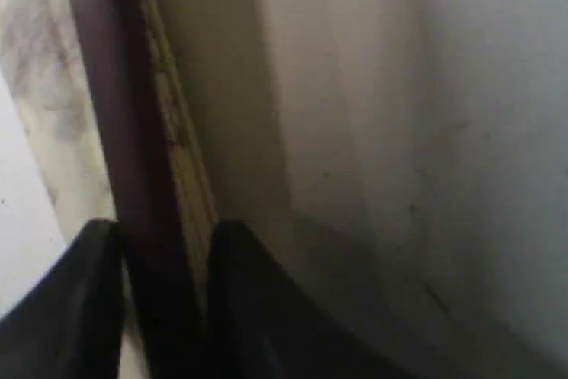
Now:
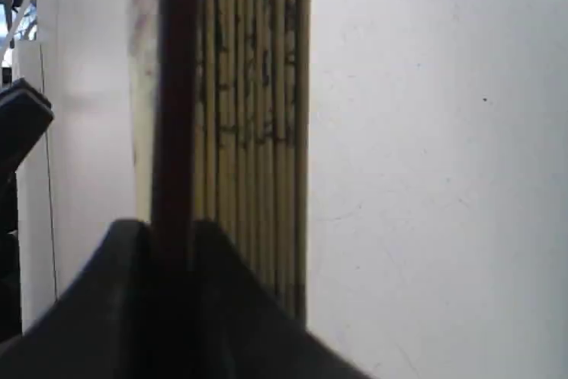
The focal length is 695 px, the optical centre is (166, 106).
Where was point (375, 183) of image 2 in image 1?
out of view
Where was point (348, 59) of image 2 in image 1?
out of view
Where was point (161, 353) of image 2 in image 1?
on the gripper
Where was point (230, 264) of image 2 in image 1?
on the gripper
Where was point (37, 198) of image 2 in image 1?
out of view
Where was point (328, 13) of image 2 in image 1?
out of view
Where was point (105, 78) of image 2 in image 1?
out of view
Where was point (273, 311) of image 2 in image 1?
on the gripper
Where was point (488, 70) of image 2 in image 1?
out of view
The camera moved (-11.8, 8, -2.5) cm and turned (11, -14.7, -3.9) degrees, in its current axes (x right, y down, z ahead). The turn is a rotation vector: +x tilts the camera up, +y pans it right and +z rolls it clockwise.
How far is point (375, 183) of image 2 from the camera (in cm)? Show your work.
In image 1: out of view, so can't triangulate
Estimated depth: about 31.7 cm
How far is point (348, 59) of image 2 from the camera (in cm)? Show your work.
In image 1: out of view, so can't triangulate
Estimated depth: about 33.8 cm
